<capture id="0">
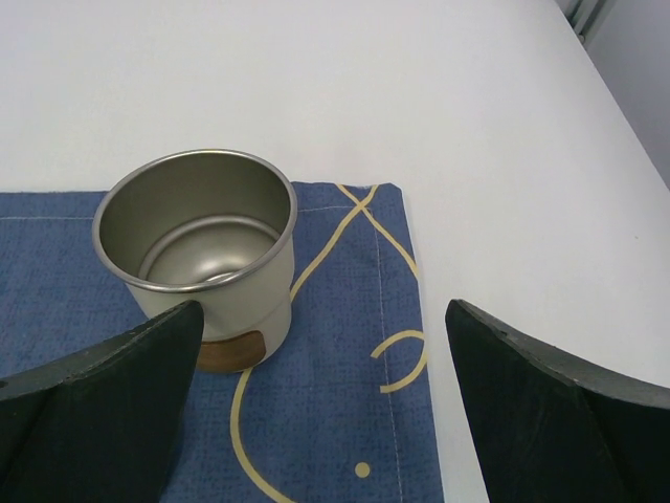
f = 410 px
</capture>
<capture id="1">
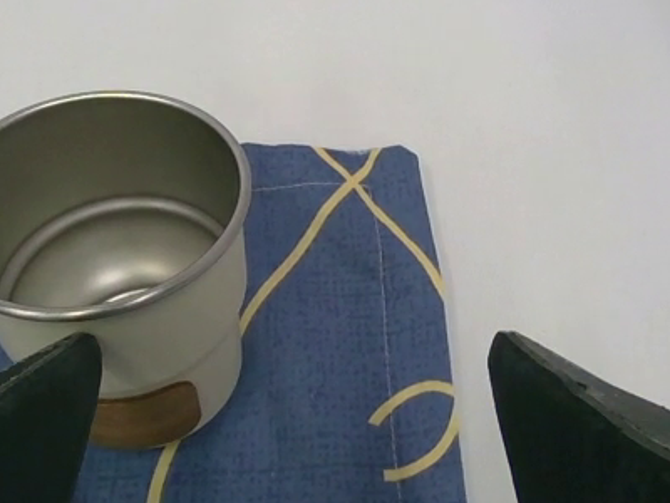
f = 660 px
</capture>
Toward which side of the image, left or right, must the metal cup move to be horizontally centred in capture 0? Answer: right
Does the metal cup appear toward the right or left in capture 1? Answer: left
